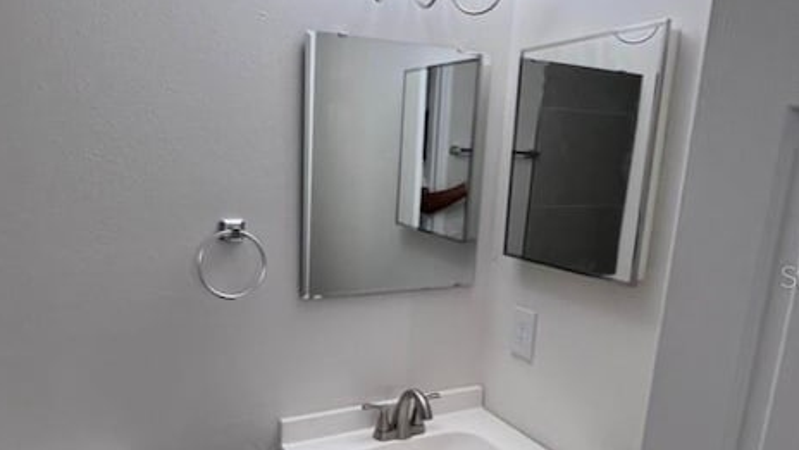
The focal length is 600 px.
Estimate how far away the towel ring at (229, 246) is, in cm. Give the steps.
Edges: (231, 217), (231, 302)
Actual span ≈ 18.7 cm
Span in the image = 302 - 217 = 85 px
Distance from the camera = focal length × actual span / span in the image = 600 × 18.7 / 85 = 132.0 cm
